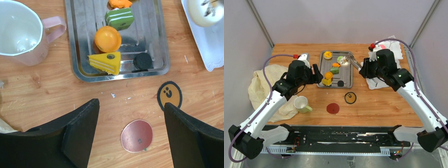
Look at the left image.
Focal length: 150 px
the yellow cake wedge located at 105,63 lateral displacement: Left 6.0 centimeters
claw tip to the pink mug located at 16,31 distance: 28.0 centimeters
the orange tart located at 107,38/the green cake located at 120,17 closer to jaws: The orange tart
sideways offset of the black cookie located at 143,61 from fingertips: Right 2.5 centimeters
